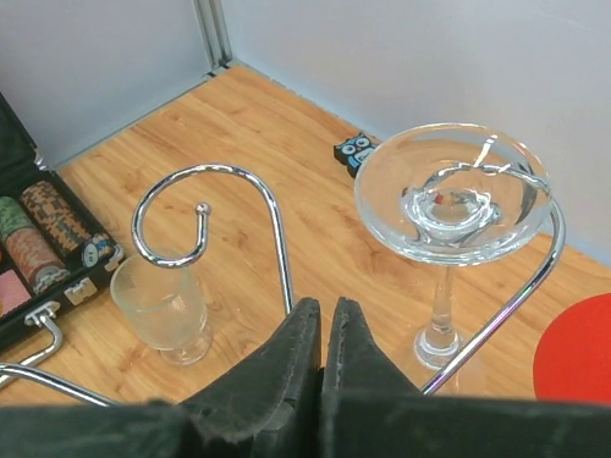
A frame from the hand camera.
Question: For my depth test, please say which of the spot at pixel x=179, y=94 and the spot at pixel x=336, y=100 is the farther object. Reply in plain English.
Answer: That would be the spot at pixel x=179, y=94.

Question: Farther one, the spot at pixel x=472, y=66 or the spot at pixel x=91, y=7? Reply in plain English.
Answer: It's the spot at pixel x=91, y=7.

Question: Q: distance between the spot at pixel x=179, y=94 and the spot at pixel x=336, y=100? Reply in plain English.
Answer: That's roughly 0.302 m.

Question: Quick sanity check: the spot at pixel x=224, y=360 more than 0.8 m out from the camera?
Answer: No.

Question: Camera distance of the spot at pixel x=207, y=315? Reply in plain English.
Answer: Its depth is about 0.518 m.

Question: What depth would a depth sensor at the camera report for the spot at pixel x=37, y=385? Reply in plain English.
Answer: Somewhere near 0.534 m.

Question: Roughly how far is the spot at pixel x=91, y=7 from the spot at pixel x=224, y=360 in the actual scene? Reply in plain English.
Answer: Around 0.530 m.

